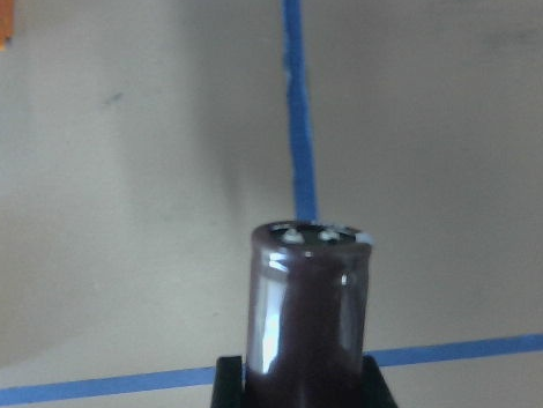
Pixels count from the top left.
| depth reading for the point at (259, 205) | 10.0 inches |
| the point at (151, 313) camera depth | 10.4 inches |
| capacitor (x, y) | (309, 313) |
